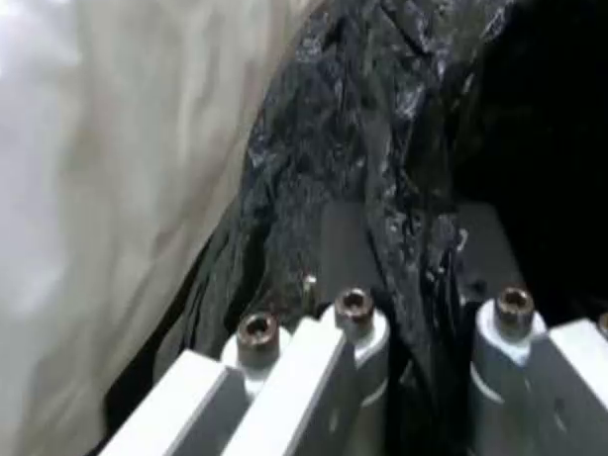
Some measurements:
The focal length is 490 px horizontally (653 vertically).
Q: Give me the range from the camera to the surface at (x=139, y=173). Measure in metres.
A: The surface at (x=139, y=173) sits about 0.354 metres away.
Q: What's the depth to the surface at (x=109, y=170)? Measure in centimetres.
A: I'd say 33.2 centimetres.
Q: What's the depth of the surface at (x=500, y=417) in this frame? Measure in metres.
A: 0.090 metres from the camera.
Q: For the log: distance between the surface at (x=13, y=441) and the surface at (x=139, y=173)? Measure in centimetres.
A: Somewhere around 14.2 centimetres.
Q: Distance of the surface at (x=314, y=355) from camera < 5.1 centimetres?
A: No.
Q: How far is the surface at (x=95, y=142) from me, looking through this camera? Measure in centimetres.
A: Close to 32.2 centimetres.
